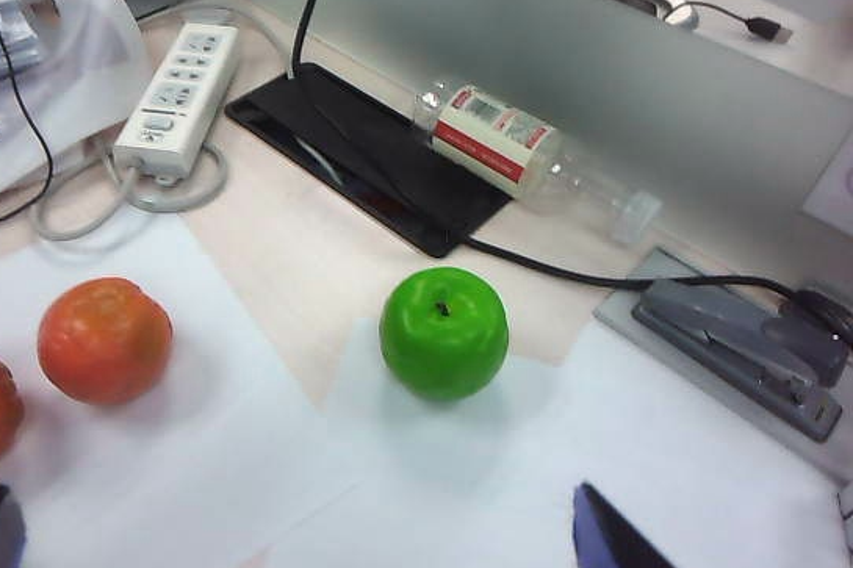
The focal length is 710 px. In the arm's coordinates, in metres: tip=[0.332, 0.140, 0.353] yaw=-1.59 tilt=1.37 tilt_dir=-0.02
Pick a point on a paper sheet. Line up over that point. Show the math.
Paper sheet: pixel (155, 492)
Spot straight below the gripper: below the picture
Error right in the picture ≈ -0.112 m
Error up in the picture ≈ 0.149 m
Picture right, in the arm's axes = (cos(yaw), sin(yaw)) = (cos(-1.59), sin(-1.59)) = (-0.019, -1.000)
Picture up, in the arm's axes = (-sin(yaw), cos(yaw)) = (1.000, -0.019)
Move = error right × picture right + error up × picture up = -0.112 × (-0.019, -1.000) + 0.149 × (1.000, -0.019) = (0.151, 0.109) m
Target = tip + move = (0.332, 0.140) + (0.151, 0.109) = (0.483, 0.249) m
Distance to move = √(0.151² + 0.109²) = 0.186 m
Lined up before the move (within 0.02 m)? 0.186 ≥ 0.02, so no
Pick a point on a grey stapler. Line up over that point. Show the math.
Grey stapler: pixel (784, 362)
Spot straight below the gripper: below the picture
Error right in the picture ≈ 0.268 m
Error up in the picture ≈ 0.219 m
Picture right, in the arm's axes = (cos(yaw), sin(yaw)) = (cos(-1.59), sin(-1.59)) = (-0.019, -1.000)
Picture up, in the arm's axes = (-sin(yaw), cos(yaw)) = (1.000, -0.019)
Move = error right × picture right + error up × picture up = 0.268 × (-0.019, -1.000) + 0.219 × (1.000, -0.019) = (0.214, -0.272) m
Target = tip + move = (0.332, 0.140) + (0.214, -0.272) = (0.546, -0.132) m
Distance to move = √(0.214² + (-0.272)²) = 0.346 m
Lined up before the move (within 0.02 m)? 0.346 ≥ 0.02, so no
